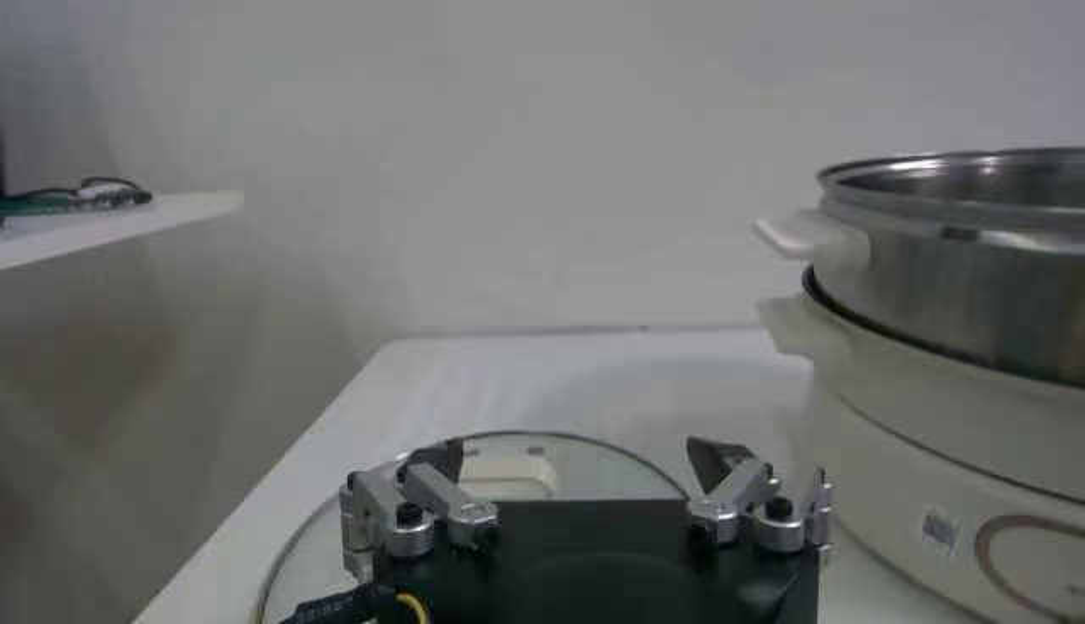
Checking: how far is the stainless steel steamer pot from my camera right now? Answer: Depth: 243 mm.
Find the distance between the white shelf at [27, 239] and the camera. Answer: Around 378 mm.
